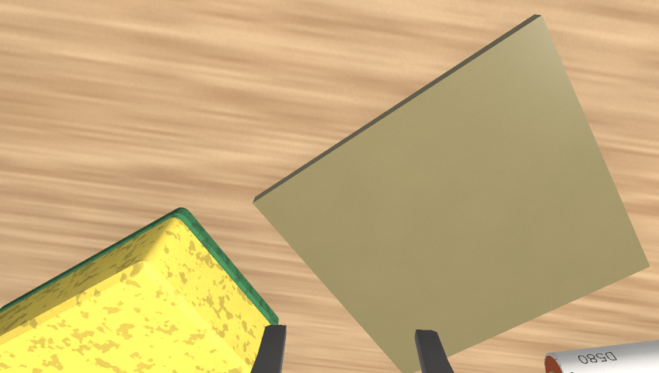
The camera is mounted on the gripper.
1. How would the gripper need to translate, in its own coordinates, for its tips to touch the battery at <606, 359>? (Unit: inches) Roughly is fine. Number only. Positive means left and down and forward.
-4, +1, +1
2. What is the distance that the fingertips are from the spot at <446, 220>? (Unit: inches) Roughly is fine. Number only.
2
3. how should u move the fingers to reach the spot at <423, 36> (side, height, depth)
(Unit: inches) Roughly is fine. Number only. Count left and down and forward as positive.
-1, -3, +1
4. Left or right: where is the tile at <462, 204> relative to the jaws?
right
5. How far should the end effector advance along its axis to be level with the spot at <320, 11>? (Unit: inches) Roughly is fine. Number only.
1
